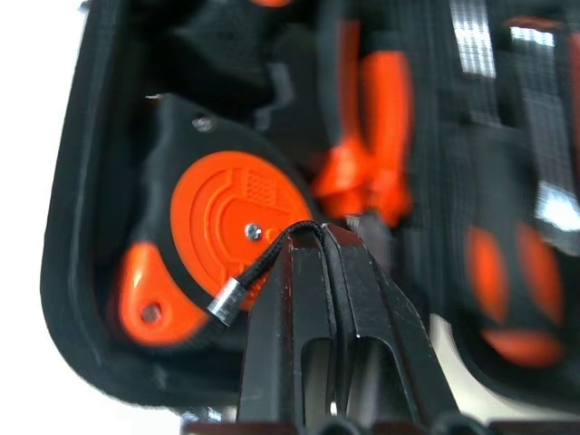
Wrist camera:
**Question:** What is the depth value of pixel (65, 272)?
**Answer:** 81 mm

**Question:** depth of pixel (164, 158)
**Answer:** 93 mm

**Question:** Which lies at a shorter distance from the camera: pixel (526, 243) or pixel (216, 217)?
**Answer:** pixel (216, 217)

